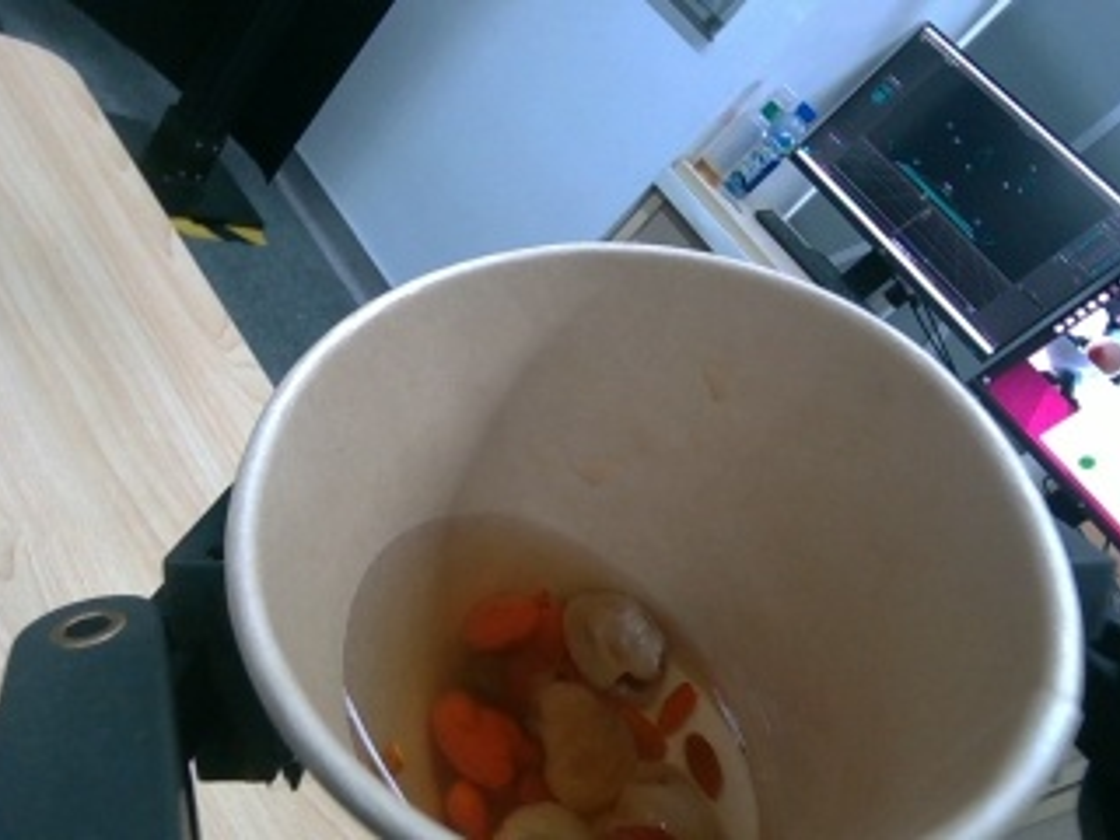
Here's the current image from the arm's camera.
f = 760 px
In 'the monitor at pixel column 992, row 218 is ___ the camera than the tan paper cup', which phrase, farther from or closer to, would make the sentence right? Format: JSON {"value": "farther from"}
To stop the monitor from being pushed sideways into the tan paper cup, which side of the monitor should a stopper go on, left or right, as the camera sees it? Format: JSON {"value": "left"}
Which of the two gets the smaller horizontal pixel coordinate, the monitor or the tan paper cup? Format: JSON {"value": "the tan paper cup"}
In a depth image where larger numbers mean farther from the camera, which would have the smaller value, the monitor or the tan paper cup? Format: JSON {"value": "the tan paper cup"}
